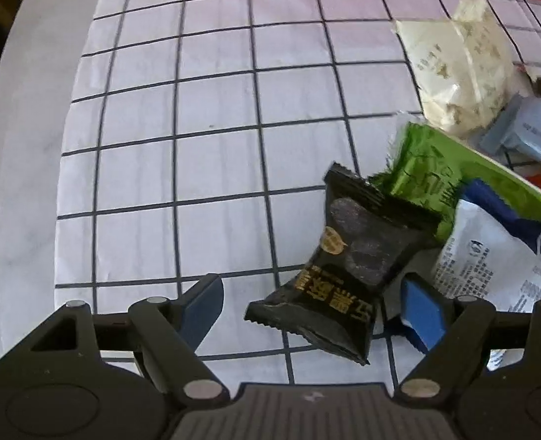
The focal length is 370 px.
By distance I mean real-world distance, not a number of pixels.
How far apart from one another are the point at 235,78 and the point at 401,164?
0.108m

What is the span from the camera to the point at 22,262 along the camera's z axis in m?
0.180

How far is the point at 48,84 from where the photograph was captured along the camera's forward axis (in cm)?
21.4

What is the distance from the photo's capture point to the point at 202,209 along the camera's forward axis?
0.183 m

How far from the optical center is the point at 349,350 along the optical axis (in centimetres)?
13.7

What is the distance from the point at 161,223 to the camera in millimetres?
182

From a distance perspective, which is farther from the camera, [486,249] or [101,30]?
[101,30]

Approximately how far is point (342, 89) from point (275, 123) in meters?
0.044

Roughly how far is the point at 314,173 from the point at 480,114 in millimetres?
95

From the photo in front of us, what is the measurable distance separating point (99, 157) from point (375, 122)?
157mm

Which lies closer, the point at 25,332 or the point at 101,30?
the point at 25,332

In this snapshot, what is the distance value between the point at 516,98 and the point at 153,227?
0.750 ft

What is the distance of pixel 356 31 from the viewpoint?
21.1 centimetres

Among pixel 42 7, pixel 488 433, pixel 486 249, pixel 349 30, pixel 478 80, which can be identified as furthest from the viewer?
pixel 42 7

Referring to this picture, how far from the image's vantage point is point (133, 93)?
20.5cm

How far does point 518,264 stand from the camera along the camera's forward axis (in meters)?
0.128

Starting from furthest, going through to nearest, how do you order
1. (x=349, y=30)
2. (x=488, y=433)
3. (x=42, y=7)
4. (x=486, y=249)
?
(x=42, y=7) → (x=349, y=30) → (x=486, y=249) → (x=488, y=433)

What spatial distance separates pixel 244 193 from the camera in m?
0.185

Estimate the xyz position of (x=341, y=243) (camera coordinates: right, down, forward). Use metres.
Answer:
(0.027, 0.009, 0.143)

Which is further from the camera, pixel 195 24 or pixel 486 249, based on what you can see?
pixel 195 24

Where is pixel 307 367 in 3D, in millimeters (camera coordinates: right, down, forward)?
(16, 68, 160)

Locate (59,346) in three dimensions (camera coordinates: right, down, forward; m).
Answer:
(-0.054, 0.032, 0.079)

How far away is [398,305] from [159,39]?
0.214m
